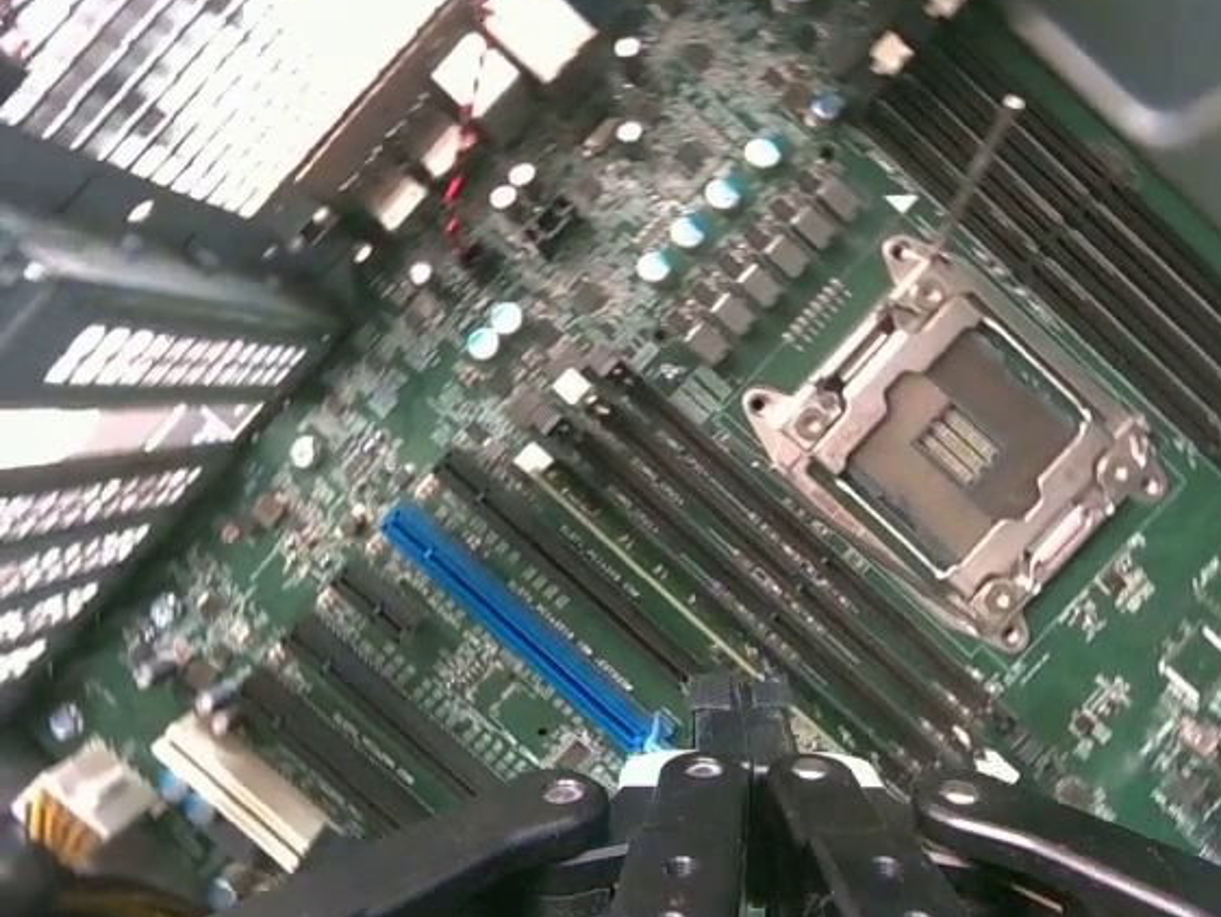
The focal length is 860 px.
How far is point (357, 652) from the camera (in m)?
0.234
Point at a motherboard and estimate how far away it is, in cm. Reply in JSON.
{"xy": [765, 405], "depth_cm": 23.5}
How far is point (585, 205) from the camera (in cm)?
23.1
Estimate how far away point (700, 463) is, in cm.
23.2
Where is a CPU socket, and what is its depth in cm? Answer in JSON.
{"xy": [952, 442], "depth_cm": 23.2}
